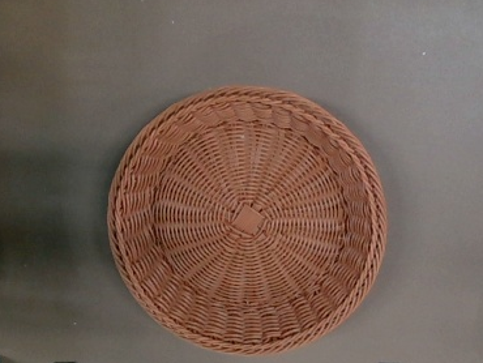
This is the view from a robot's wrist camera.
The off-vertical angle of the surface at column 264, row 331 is 37 deg.
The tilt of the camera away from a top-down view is 12 deg.
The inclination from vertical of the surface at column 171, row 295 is 36 deg.
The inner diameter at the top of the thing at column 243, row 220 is 10.8in.
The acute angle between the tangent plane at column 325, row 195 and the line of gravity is 85 deg.
